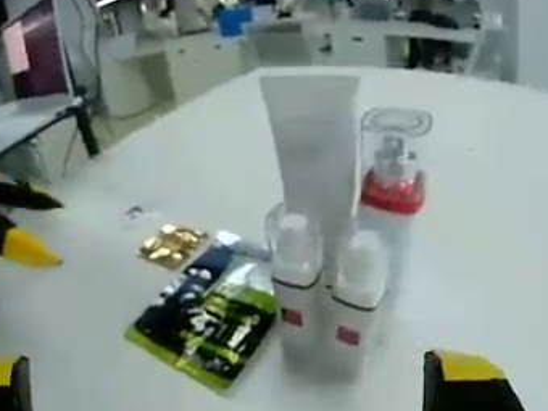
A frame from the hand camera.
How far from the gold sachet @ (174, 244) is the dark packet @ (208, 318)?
12.8 cm
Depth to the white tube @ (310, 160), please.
21.1 cm
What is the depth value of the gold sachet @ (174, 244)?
38.1 cm
